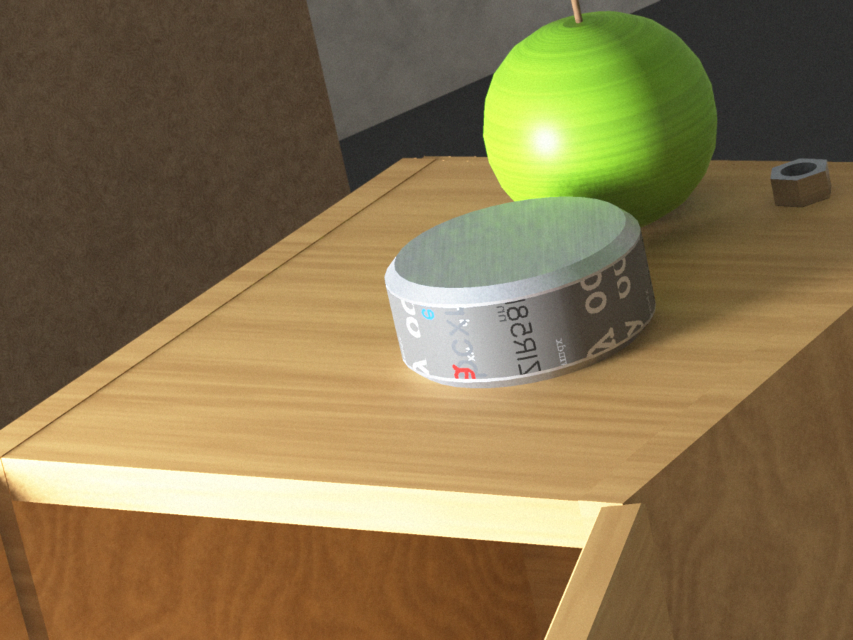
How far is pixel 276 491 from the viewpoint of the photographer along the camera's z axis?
1.217 meters

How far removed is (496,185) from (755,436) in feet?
0.850

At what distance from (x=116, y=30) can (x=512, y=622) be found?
7.950 ft

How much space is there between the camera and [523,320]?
4.043ft

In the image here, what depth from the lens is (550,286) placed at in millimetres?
1231

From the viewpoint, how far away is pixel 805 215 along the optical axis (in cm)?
133.5

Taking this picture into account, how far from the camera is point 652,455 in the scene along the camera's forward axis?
116.8 cm

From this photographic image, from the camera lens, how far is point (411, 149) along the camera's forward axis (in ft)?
18.407

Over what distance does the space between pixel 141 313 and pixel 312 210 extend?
213 millimetres

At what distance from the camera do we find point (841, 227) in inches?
51.84

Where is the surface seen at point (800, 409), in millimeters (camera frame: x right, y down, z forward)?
(117, 28, 1222)

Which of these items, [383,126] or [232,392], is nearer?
[232,392]

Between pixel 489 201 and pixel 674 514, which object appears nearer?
pixel 674 514

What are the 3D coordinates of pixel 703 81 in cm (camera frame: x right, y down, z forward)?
(9.5, -8.2, 133.9)

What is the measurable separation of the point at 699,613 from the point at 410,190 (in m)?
0.317

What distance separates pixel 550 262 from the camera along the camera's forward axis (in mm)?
1242

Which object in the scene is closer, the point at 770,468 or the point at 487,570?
the point at 770,468
